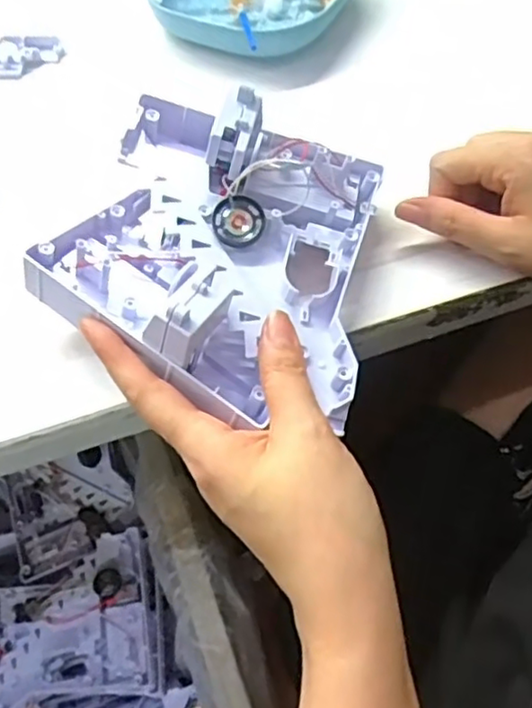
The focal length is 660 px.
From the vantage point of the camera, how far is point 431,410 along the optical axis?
0.53 meters

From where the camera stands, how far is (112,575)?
60.8cm

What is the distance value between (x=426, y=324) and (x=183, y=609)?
0.36 meters

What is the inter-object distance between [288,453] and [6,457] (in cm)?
14.4

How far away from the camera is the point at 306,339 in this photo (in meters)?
0.31

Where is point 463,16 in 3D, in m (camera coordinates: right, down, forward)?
(0.210, -0.361, 0.702)

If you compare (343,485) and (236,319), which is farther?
(236,319)

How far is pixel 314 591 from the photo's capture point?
24.6cm

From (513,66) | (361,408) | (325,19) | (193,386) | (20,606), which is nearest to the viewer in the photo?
(193,386)

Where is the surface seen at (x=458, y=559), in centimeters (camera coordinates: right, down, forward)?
(13.7, 14.6, 48.3)

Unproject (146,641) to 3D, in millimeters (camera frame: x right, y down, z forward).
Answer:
(-106, 252, 584)

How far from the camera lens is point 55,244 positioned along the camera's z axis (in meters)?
0.31

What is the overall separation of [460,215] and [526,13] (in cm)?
45.5

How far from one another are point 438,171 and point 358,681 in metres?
0.24

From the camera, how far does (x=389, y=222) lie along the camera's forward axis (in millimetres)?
362

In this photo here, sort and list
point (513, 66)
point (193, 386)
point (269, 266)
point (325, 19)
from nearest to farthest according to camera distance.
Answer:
point (193, 386) → point (269, 266) → point (325, 19) → point (513, 66)

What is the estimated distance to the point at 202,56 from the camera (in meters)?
0.45

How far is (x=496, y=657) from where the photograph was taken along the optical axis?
344 millimetres

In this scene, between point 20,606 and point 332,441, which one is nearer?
point 332,441

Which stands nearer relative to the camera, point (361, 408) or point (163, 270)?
point (163, 270)

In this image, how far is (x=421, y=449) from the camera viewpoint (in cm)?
50.6

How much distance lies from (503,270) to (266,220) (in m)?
0.13

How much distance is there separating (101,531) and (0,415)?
0.37m
